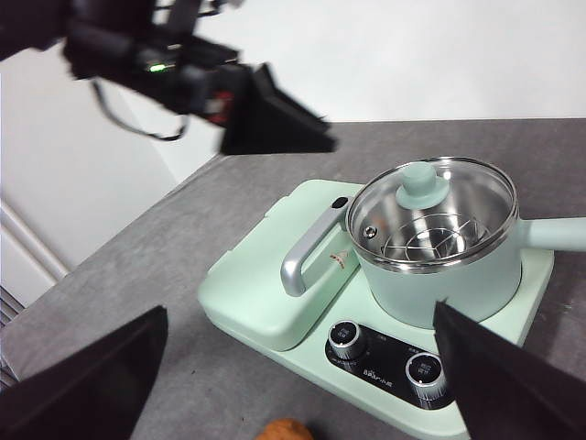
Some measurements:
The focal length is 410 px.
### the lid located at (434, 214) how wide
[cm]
10.0 cm

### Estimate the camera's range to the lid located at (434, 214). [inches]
I'd estimate 15.0 in.

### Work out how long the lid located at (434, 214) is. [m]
Estimated 0.149 m.

